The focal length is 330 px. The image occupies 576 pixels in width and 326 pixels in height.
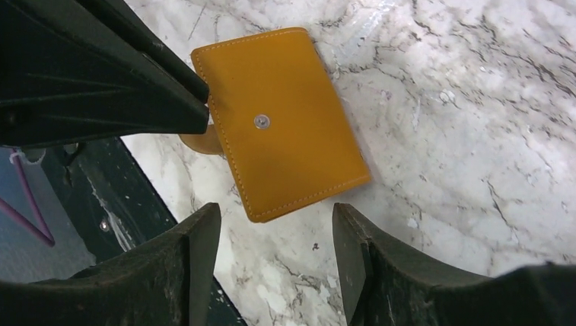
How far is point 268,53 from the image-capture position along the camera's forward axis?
19.4 cm

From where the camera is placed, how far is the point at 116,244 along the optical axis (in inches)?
12.97

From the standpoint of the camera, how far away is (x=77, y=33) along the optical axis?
103 mm

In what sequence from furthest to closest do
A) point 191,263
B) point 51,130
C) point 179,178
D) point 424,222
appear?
point 179,178
point 424,222
point 51,130
point 191,263

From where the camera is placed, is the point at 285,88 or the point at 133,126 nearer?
the point at 133,126

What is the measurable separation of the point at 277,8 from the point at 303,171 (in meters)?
0.123

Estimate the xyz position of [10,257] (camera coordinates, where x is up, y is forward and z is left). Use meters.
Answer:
(-0.129, 0.451, 0.381)

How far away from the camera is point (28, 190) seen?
1.349 feet

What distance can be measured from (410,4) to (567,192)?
4.97 inches

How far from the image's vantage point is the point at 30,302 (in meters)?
0.043

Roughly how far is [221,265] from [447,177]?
0.596ft

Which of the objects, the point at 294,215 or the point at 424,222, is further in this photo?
the point at 294,215

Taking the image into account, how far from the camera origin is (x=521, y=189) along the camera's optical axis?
0.536 ft

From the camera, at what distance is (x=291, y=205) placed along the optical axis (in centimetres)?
17.4

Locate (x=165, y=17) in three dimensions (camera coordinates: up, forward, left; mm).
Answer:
(125, 284, 105)

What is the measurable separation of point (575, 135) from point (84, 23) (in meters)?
0.209

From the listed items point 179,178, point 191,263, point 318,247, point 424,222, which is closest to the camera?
point 191,263

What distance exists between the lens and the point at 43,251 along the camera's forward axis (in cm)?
40.3

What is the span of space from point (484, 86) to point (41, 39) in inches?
7.55

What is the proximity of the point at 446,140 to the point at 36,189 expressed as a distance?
0.458 meters

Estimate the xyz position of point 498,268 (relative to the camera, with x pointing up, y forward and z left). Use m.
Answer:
(-0.056, 0.170, -0.111)

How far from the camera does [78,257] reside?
36.4 centimetres

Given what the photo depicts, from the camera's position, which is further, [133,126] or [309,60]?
[309,60]
